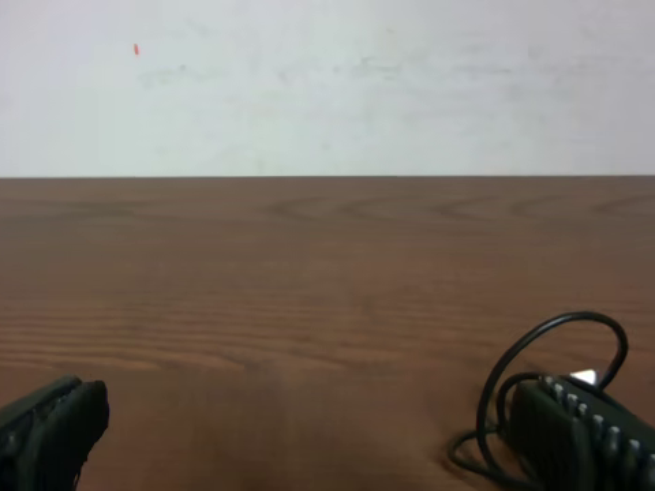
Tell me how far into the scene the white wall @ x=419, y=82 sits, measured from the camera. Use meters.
0.560 m from the camera.

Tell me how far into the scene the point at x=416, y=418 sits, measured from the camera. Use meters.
0.288 m from the camera.

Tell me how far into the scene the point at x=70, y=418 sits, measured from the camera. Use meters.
0.077 m from the camera.

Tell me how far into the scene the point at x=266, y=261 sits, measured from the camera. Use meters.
0.440 m from the camera.

